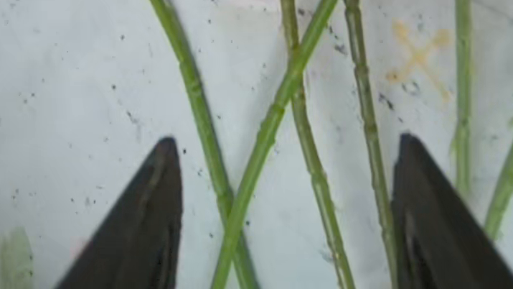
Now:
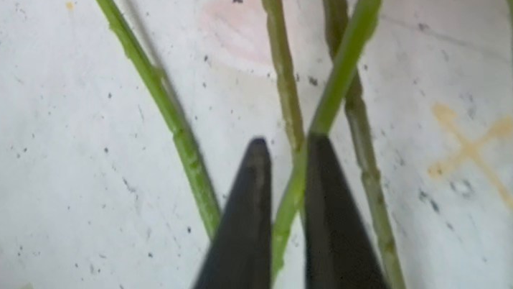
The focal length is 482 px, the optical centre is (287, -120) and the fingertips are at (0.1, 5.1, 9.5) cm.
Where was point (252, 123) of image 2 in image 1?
[249, 51]
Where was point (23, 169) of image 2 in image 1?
[28, 113]
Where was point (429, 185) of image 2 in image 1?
[386, 89]
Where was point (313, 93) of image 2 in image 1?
[304, 19]
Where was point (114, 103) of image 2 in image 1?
[125, 44]
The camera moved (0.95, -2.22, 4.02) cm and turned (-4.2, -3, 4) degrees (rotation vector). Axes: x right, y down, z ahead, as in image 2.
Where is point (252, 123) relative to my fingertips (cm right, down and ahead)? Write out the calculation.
Match in image 1: (249, 51)
Lens distortion: small
Without the rotation = (249, 51) rotated by (4.2, 3, -4) degrees = (285, 13)
Parallax in y = 13 − 123 = -110 px
Pixels from centre = 13 − (-120) = 133 px
Depth = (focal length × move down − pixels from centre × move ahead) / parallax = (482 × (-2.22) − 133 × 4.02) / (-110) = (-1070.04 − 534.66) / (-110) = -1604.7 / (-110) = 14.6 cm
Right of the camera ≈ -1.0 cm
Down from the camera ≈ 6.8 cm
From the fingertips = (right, down, depth) − fingertips = (-1.0, 6.8, 14.6) − (0.1, 5.1, 9.5) = (-1.1, 1.7, 5.1) cm
Between the fingers? no
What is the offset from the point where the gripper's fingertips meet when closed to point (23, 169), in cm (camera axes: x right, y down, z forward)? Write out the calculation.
Match in image 1: (28, 113)
Lens distortion: small
Without the rotation = (28, 113) rotated by (4.2, 3, -4) degrees = (82, 81)
Parallax in y = 81 − 169 = -88 px
Pixels from centre = 81 − (-120) = 201 px
Depth = (focal length × move down − pixels from centre × move ahead) / parallax = (482 × (-2.22) − 201 × 4.02) / (-88) = (-1070.04 − 808.02) / (-88) = -1878.06 / (-88) = 21.3 cm
Right of the camera ≈ -11.6 cm
Down from the camera ≈ 11.8 cm
From the fingertips = (right, down, depth) − fingertips = (-11.6, 11.8, 21.3) − (0.1, 5.1, 9.5) = (-11.7, 6.7, 11.8) cm
Between the fingers? no
